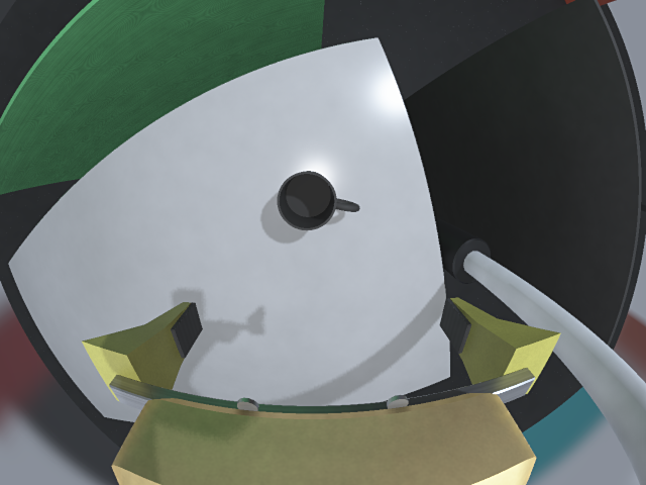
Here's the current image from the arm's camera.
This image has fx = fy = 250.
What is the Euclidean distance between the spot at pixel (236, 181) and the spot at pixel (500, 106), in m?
It comes to 0.641 m.
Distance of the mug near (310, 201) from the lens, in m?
Approximately 0.383 m.
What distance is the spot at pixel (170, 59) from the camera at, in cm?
48.5 cm.
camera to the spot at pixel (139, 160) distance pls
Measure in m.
The camera is 0.351 m from the spot at pixel (139, 160).
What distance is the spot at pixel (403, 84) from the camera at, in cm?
The camera is 107.7 cm from the spot at pixel (403, 84).
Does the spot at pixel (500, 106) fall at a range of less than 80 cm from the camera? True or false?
true
